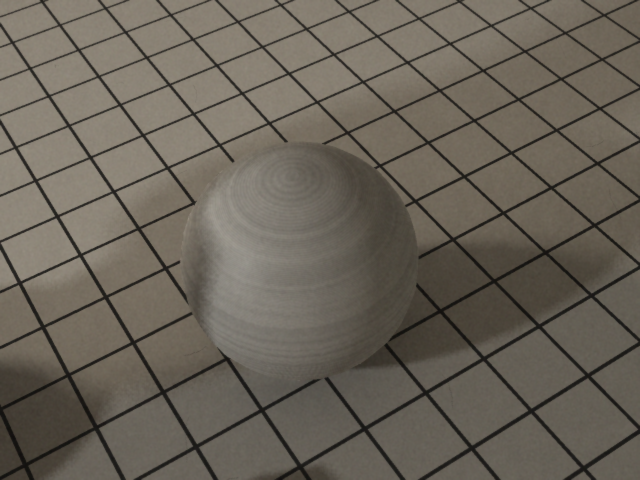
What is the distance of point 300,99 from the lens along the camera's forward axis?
1.172 ft

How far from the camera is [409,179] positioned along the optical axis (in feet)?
1.07

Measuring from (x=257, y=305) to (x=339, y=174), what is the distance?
0.04 metres

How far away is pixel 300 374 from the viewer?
0.24 meters

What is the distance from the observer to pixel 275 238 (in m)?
0.23

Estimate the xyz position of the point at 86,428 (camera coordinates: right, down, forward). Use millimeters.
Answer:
(-67, 54, 264)

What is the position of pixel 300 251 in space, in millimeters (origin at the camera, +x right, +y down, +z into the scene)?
(-5, 3, 226)

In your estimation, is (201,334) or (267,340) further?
(201,334)

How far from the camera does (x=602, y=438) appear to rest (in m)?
0.26

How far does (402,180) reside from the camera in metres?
0.33

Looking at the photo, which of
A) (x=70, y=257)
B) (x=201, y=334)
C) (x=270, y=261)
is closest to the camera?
(x=270, y=261)

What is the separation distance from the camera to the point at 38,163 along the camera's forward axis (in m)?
0.34

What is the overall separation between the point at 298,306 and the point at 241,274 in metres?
0.02

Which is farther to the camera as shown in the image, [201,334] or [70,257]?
[70,257]

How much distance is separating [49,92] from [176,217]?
0.300ft

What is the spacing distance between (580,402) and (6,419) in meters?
0.17

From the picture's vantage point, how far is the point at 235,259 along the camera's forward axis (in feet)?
0.75

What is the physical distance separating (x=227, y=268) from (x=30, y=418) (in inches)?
3.31

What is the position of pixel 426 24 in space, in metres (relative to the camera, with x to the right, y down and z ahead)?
(0.045, -0.091, 0.386)

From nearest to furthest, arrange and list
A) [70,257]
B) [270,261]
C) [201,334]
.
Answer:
[270,261] → [201,334] → [70,257]

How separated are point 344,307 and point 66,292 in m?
0.11

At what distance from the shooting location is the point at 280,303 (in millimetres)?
228
